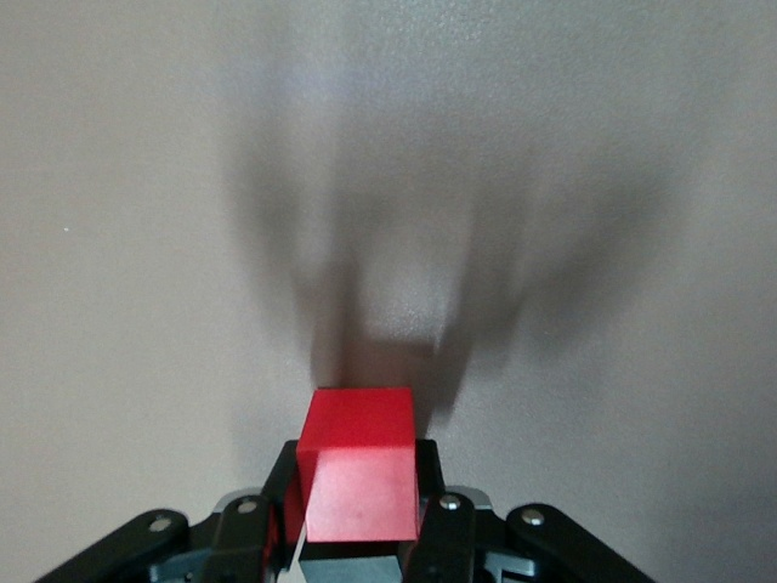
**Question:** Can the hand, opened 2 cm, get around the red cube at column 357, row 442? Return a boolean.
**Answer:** false

